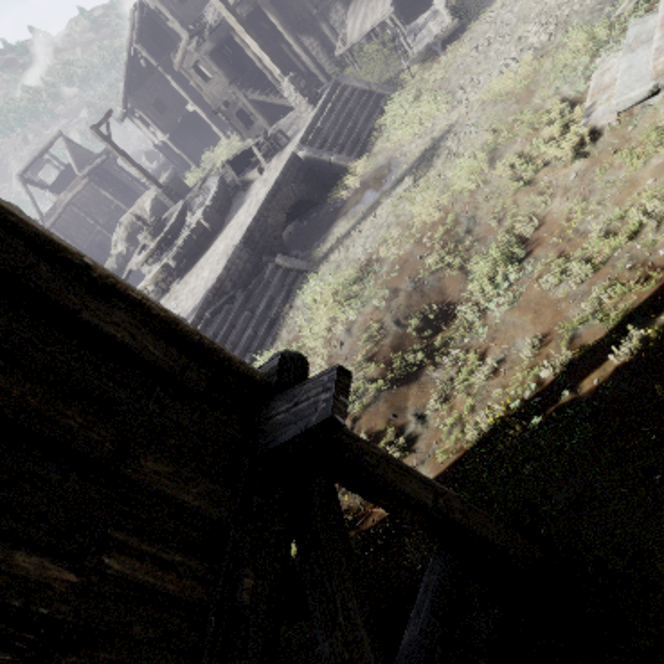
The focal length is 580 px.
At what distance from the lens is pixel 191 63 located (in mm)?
30901

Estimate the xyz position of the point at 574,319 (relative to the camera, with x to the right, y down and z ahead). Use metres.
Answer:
(3.50, -0.15, 8.17)

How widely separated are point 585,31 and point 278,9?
20.1 metres

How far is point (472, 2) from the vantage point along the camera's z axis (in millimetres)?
20894

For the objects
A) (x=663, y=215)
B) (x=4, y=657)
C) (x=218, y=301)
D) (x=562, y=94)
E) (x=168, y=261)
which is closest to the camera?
(x=4, y=657)

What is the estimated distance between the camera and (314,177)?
19.5 meters

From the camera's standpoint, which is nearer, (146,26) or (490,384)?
(490,384)

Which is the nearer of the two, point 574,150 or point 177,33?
point 574,150

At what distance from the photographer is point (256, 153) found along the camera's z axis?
2054cm

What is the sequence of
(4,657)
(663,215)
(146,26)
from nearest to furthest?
(4,657)
(663,215)
(146,26)

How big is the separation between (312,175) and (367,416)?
37.1 feet

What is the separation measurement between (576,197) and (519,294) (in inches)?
81.1

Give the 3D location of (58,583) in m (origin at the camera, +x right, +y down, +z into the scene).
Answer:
(-1.11, 1.03, 2.29)

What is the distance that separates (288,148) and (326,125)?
4.76 ft

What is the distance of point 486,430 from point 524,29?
12.3m

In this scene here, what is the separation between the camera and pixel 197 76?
103 ft

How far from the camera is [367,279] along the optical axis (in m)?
13.3

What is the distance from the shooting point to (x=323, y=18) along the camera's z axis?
1120 inches

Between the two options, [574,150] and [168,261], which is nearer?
[574,150]

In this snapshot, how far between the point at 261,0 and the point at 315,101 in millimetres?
8540

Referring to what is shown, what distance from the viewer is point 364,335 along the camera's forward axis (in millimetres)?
11736

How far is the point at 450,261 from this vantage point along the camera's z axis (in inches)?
472

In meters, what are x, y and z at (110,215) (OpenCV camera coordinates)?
(-16.50, -8.45, 45.91)
